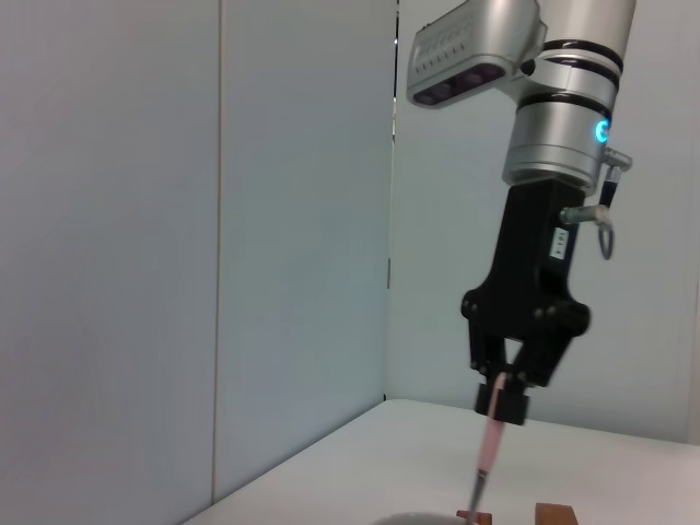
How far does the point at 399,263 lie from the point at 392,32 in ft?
1.06

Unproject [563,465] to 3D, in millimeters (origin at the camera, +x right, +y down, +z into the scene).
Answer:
(239, 217, 727)

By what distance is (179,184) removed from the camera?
0.55 metres

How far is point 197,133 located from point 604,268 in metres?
0.56

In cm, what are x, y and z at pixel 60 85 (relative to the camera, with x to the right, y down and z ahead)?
(-18.3, -11.7, 43.7)

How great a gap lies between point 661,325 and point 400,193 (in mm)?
381

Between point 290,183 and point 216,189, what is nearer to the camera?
point 216,189

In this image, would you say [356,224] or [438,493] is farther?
[356,224]

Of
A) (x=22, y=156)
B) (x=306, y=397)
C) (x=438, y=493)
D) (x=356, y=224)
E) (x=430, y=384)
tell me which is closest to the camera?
(x=22, y=156)

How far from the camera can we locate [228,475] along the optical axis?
0.63m

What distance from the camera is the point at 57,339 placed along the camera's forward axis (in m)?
0.45

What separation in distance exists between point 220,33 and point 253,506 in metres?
0.42

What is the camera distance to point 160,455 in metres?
0.55

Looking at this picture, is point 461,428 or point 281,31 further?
point 461,428

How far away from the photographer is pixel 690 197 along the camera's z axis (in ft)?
2.71

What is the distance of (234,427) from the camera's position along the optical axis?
0.64 metres

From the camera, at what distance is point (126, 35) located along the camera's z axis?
1.597ft

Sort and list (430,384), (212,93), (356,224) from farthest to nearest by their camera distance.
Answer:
(430,384) → (356,224) → (212,93)

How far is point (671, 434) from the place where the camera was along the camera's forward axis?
842 mm

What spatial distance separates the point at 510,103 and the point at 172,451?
0.62 meters

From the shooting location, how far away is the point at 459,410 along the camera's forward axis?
922 millimetres

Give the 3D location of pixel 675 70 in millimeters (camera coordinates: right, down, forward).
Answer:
(406, -238, 822)

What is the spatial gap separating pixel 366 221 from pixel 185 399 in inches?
15.81
